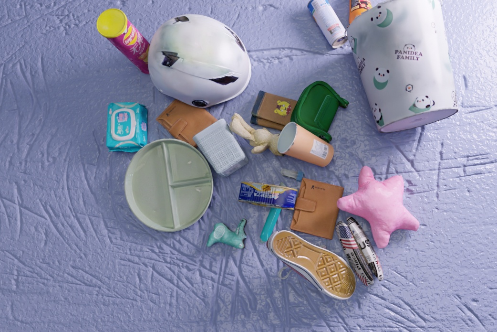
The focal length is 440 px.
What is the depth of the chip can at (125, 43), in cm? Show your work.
Edge pixels: (96, 24), (148, 72)
Real span across the line of sight ≈ 17.6 cm
Span in the image = √((148 - 96)² + (72 - 24)²) = 71 px
Depth = focal length × real span / span in the image = 440 × 17.6 / 71 = 109.1 cm
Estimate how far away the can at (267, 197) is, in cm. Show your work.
Edge pixels: (239, 190), (296, 199)
Real span across the line of sight ≈ 13.7 cm
Span in the image = √((296 - 239)² + (199 - 190)²) = 58 px
Depth = focal length × real span / span in the image = 440 × 13.7 / 58 = 103.9 cm
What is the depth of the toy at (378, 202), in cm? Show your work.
Edge pixels: (360, 170), (418, 228)
Real span across the line of sight ≈ 19.3 cm
Span in the image = √((418 - 360)² + (228 - 170)²) = 82 px
Depth = focal length × real span / span in the image = 440 × 19.3 / 82 = 103.6 cm
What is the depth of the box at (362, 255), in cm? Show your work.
Edge pixels: (340, 221), (372, 284)
Real span across the line of sight ≈ 16.5 cm
Span in the image = √((372 - 340)² + (284 - 221)²) = 71 px
Depth = focal length × real span / span in the image = 440 × 16.5 / 71 = 102.3 cm
